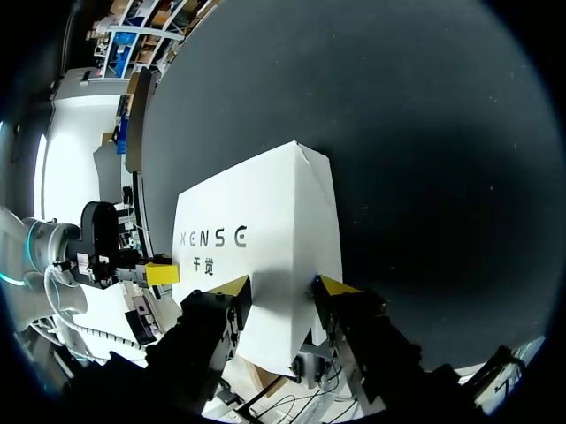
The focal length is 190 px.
depth at point (x=190, y=223) (inches) ... 7.2
camera depth of point (x=144, y=99) (inches) ... 51.2
point (x=298, y=279) camera depth (inches) ... 3.9
farther from camera (point (x=215, y=296) vs point (x=154, y=122)) ... point (x=154, y=122)
range to point (x=255, y=245) (inches) ... 4.5
range to point (x=379, y=301) (inches) ... 2.7
3D dist point (x=190, y=223) to point (x=215, y=296) (inches) ... 5.1
